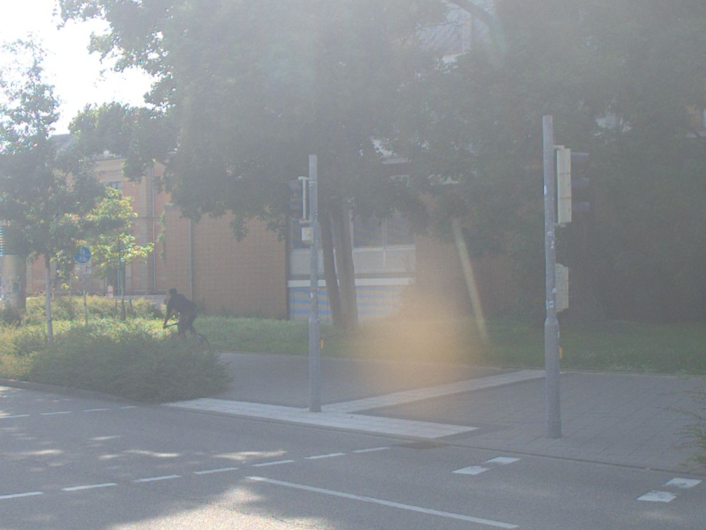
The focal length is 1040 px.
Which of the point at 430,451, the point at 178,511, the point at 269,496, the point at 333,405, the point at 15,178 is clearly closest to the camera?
the point at 178,511

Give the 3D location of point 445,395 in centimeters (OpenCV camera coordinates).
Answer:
(139, 188, 1588)

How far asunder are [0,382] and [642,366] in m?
12.6

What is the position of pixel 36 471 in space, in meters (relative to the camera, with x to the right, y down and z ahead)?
(-3.02, 1.87, 9.77)

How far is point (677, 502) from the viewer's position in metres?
8.26

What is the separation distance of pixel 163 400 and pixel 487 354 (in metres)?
6.95

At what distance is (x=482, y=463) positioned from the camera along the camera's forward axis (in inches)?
409

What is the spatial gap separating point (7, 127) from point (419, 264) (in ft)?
65.3

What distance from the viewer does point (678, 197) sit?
68.2 ft

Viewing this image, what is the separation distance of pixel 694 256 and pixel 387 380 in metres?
12.4

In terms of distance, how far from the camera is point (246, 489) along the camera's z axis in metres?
8.85

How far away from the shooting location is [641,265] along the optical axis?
1219 inches

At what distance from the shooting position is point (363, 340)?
25.6 metres

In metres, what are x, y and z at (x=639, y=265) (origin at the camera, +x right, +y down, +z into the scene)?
(8.31, 0.03, 30.85)

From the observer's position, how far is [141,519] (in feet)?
24.7

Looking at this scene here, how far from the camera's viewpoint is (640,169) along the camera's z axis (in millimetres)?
21191

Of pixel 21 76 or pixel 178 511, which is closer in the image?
pixel 178 511

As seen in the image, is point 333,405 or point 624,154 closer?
point 333,405

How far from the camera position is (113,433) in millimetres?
12711

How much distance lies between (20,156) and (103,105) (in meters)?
8.93

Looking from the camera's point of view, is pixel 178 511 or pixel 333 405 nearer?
pixel 178 511

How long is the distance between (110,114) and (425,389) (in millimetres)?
14393

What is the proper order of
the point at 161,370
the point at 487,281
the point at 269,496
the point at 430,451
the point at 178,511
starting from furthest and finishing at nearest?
the point at 487,281, the point at 161,370, the point at 430,451, the point at 269,496, the point at 178,511
